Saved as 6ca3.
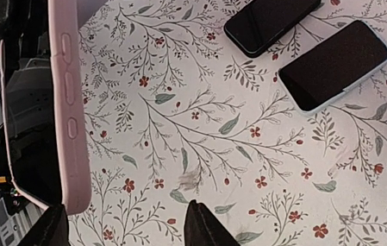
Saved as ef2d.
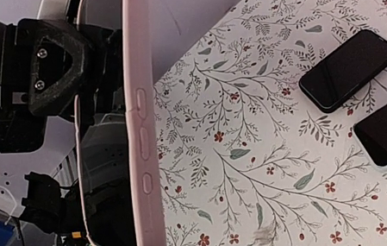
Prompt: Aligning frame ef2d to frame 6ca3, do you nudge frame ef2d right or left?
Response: left

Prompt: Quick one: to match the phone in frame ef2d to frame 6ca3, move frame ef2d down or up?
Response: up

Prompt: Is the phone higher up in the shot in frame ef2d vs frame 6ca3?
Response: no

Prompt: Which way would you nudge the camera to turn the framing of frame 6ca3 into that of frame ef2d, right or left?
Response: left

